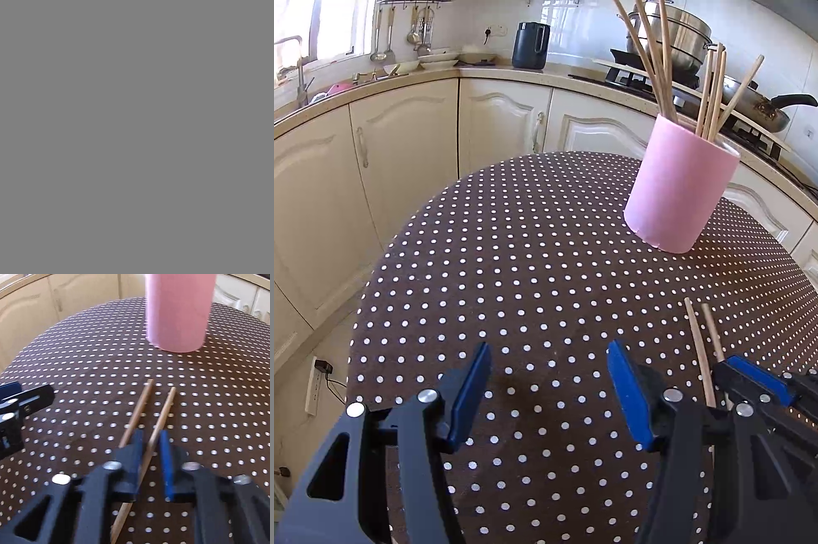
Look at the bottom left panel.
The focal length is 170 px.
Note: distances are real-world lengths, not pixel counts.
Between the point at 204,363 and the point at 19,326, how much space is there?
91.1 cm

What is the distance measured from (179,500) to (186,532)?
0.050 metres

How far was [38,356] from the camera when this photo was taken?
211 millimetres

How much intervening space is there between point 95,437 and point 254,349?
24.6cm

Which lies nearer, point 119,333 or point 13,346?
point 119,333

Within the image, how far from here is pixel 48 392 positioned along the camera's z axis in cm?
12.9

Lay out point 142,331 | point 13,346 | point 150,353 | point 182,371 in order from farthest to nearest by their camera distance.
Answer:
point 13,346 → point 142,331 → point 150,353 → point 182,371

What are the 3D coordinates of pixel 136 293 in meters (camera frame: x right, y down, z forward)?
(-0.010, -0.665, 0.807)

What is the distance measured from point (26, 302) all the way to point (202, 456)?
0.944 m

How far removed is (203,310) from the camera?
0.475ft

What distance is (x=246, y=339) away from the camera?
0.674 ft

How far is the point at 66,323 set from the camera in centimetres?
26.2

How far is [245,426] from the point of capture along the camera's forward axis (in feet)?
0.426

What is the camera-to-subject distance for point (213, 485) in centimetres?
6.3

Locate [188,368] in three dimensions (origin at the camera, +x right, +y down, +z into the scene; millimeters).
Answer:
(59, -45, 174)

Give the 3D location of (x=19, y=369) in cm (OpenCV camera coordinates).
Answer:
(-17.3, -5.2, 19.8)

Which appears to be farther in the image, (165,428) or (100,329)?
(100,329)

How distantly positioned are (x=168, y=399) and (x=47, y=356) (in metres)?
0.181

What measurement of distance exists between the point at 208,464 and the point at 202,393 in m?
0.071

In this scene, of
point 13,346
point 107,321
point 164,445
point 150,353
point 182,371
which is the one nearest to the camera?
point 164,445

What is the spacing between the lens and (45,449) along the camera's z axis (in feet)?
0.432

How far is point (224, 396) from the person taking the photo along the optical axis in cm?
14.9
